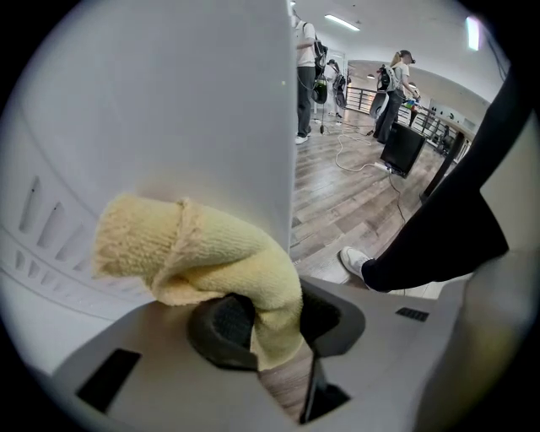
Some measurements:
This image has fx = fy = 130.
the folded yellow cloth @ (202, 245) distance to camera	50 mm
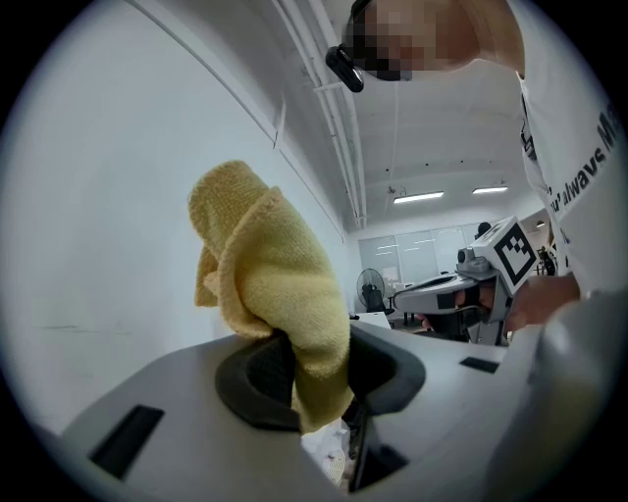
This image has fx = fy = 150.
the point at (411, 257) distance to camera	3739 mm
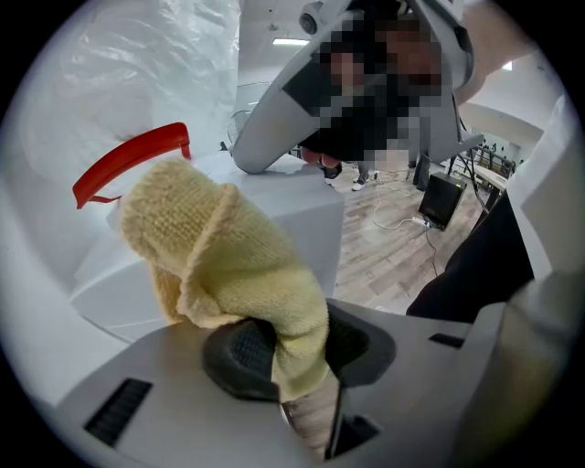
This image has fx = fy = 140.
the yellow knitted cloth @ (228, 266) distance to camera	62 mm
